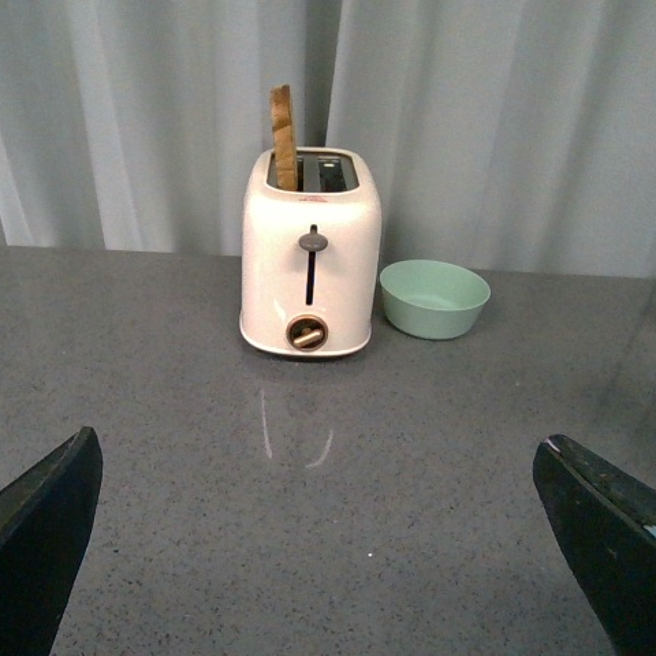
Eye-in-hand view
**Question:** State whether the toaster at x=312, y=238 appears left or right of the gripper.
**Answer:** That's right.

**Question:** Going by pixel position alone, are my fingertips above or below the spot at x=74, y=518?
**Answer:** The fingertips appear above the spot at x=74, y=518 in the photo.

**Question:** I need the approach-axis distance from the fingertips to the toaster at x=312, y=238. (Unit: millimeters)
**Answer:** Close to 363 mm.

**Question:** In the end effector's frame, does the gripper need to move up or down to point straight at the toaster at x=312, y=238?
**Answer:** You'd move down.

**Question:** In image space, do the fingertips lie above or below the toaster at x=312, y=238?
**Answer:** The fingertips appear below the toaster at x=312, y=238 in the 2D image.

